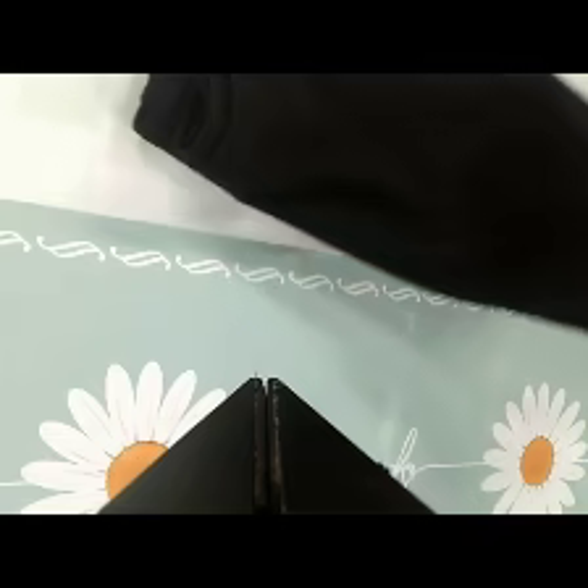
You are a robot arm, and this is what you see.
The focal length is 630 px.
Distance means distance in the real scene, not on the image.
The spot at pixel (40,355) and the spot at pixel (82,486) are 6.9 cm apart.
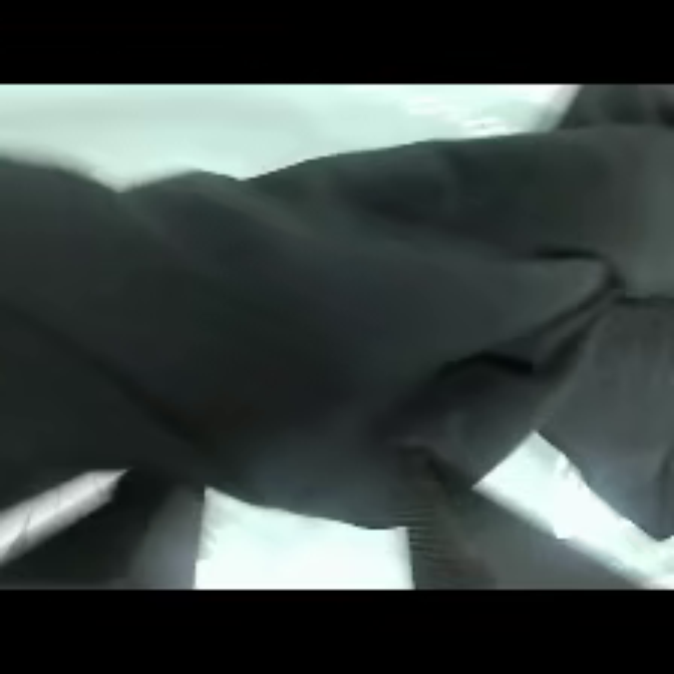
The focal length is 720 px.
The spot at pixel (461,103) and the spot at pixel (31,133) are 17.8 cm apart.
